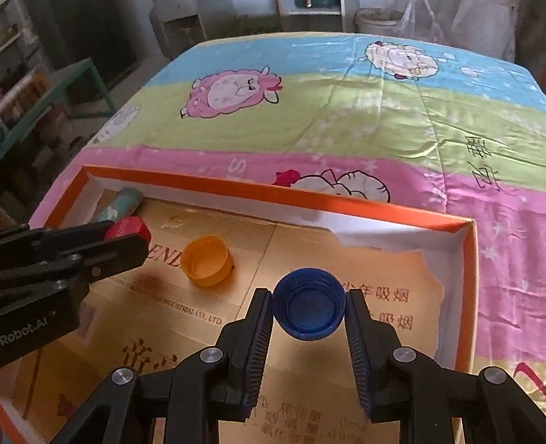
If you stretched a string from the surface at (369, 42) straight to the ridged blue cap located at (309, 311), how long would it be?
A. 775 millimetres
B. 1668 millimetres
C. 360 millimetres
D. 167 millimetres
C
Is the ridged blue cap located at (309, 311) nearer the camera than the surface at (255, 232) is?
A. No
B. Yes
B
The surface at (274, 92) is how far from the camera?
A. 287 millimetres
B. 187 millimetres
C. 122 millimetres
A
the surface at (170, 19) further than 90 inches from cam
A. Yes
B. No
B
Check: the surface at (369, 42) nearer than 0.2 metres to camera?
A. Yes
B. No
B
